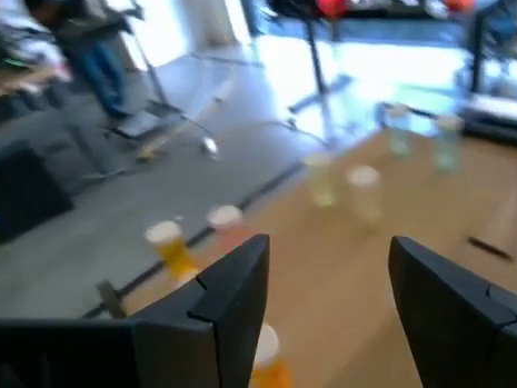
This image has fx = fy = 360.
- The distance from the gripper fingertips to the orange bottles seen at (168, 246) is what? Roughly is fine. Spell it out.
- Twenty-five centimetres.
